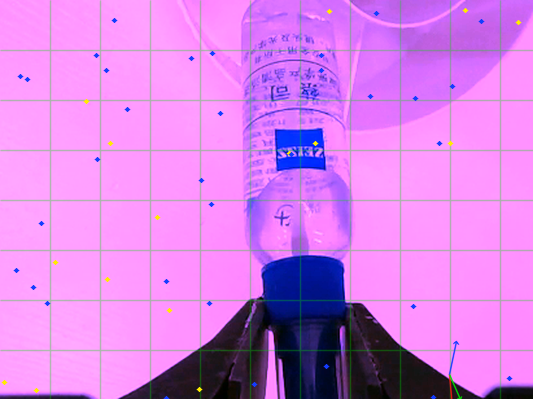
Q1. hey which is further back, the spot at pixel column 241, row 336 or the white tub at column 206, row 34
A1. That would be the white tub at column 206, row 34.

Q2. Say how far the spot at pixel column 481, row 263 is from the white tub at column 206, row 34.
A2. Estimated: 256 mm.

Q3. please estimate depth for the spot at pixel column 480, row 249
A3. It's about 367 mm away.

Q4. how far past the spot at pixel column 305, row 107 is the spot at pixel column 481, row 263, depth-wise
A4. 233 mm.

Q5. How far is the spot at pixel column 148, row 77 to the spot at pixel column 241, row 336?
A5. I'd say 198 mm.

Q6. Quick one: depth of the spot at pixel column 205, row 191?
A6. Approximately 306 mm.

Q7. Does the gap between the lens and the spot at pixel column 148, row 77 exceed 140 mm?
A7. yes

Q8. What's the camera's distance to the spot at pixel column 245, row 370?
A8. Somewhere near 93 mm.

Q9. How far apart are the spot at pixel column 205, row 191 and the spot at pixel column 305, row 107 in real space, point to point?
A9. roughly 173 mm

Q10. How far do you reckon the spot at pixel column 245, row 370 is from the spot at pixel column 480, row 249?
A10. It's about 319 mm.

